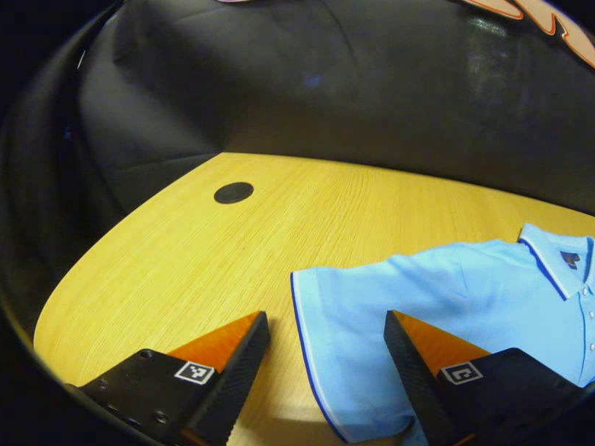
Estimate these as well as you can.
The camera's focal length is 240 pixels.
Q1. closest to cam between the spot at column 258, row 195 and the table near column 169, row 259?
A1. The table near column 169, row 259 is in front.

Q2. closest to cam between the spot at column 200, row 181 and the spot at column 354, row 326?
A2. The spot at column 354, row 326 is in front.

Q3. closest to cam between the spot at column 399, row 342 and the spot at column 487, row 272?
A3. The spot at column 399, row 342 is in front.

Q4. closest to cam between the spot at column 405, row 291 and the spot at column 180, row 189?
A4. The spot at column 405, row 291 is in front.

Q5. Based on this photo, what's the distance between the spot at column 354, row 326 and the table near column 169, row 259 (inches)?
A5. Straight line: 6.6 in.

